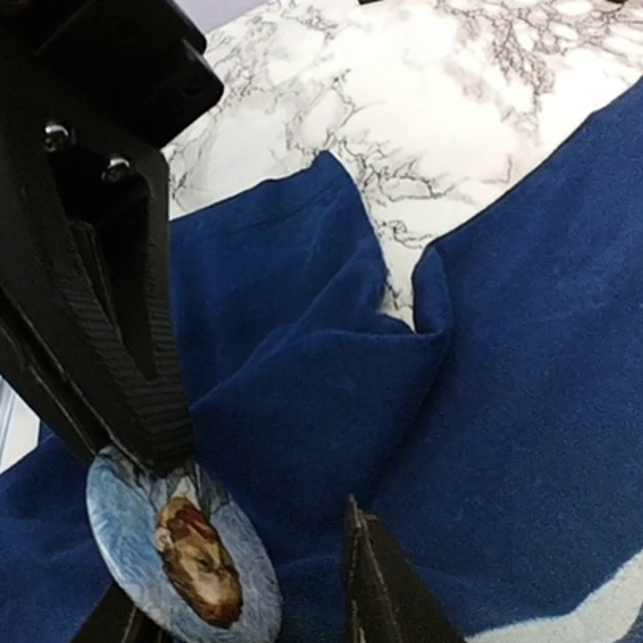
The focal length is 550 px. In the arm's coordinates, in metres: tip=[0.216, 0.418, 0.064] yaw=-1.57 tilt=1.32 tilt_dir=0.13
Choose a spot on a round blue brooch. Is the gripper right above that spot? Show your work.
Round blue brooch: pixel (184, 562)
Spot straight below the gripper: (248, 553)
Gap right in the picture: about -0.001 m
Gap up in the picture: about -0.008 m
Picture right, in the arm's axes = (cos(yaw), sin(yaw)) = (cos(-1.57), sin(-1.57)) = (0.001, -1.000)
Picture up, in the arm's axes = (-sin(yaw), cos(yaw)) = (1.000, 0.001)
Move = gap right * picture right + gap up * picture up = -0.001 * (0.001, -1.000) + (-0.008) * (1.000, 0.001) = (-0.008, 0.001) m
Target = tip + move = (0.216, 0.418) + (-0.008, 0.001) = (0.208, 0.419) m
Length of the move = sqrt((-0.008)^2 + 0.001^2) = 0.008 m
Lined up (within 0.02 m)? 0.008 < 0.02, so yes
